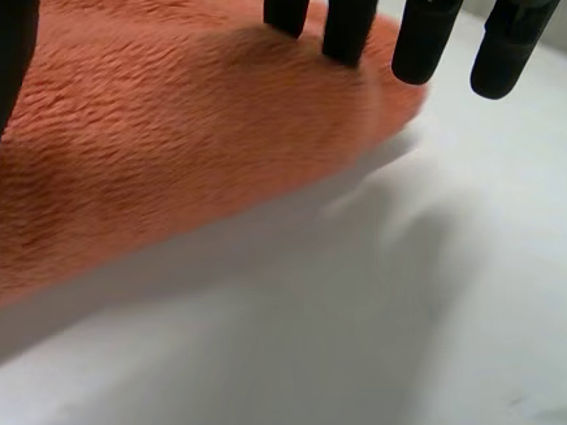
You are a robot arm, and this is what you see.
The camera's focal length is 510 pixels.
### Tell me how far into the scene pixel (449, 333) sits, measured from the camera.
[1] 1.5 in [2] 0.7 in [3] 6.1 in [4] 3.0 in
[3]

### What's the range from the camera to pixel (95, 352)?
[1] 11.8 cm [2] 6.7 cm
[1]

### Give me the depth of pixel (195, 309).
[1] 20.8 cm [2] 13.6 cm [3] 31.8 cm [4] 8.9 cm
[2]

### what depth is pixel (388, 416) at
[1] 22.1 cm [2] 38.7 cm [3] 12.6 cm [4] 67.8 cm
[3]

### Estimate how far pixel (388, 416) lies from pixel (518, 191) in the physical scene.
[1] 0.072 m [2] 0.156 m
[2]

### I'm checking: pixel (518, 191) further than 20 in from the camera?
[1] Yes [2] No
[2]

